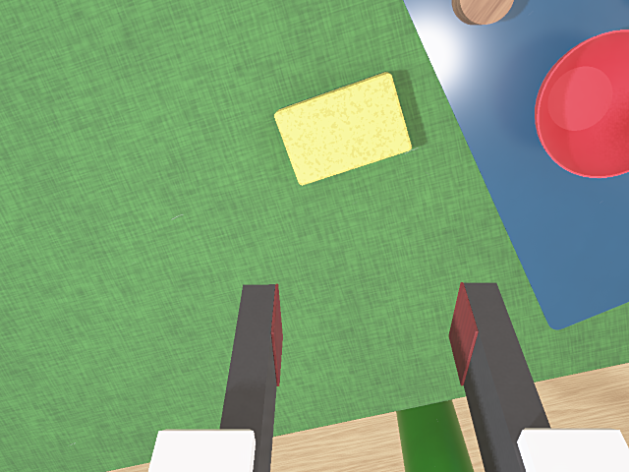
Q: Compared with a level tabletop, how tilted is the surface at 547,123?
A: about 55 deg
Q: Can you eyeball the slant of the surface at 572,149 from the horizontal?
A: about 59 deg
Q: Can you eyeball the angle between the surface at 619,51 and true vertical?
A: about 30 deg
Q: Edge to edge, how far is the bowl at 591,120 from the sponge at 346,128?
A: about 0.098 metres
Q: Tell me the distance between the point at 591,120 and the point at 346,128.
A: about 0.214 metres
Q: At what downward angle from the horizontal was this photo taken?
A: about 69 deg
